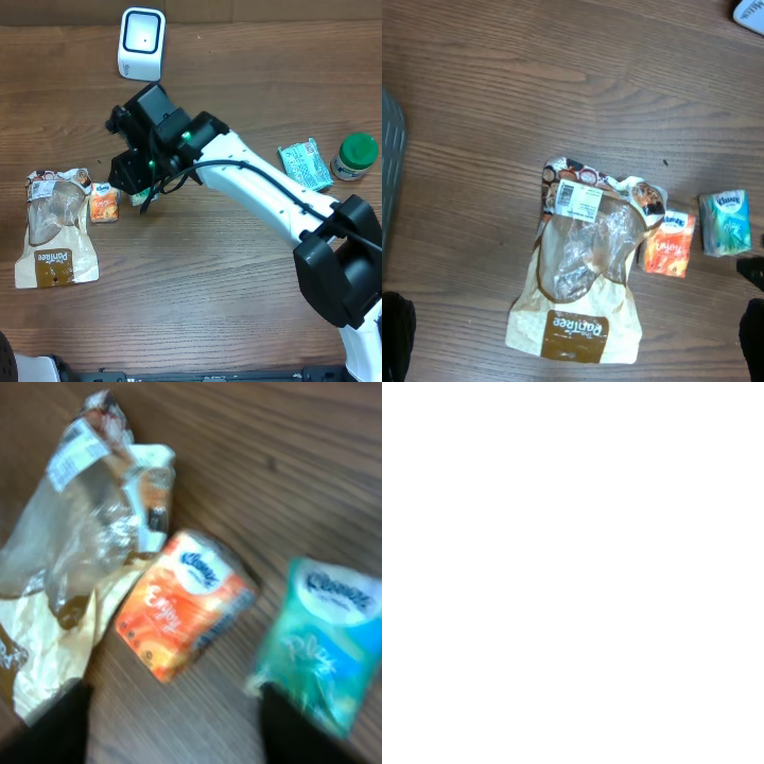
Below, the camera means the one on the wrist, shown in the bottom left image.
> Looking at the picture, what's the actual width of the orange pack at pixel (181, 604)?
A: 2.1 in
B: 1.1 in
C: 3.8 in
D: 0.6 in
A: 2.1 in
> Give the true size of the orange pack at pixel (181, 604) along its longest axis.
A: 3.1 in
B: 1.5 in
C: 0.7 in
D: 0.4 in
A: 3.1 in
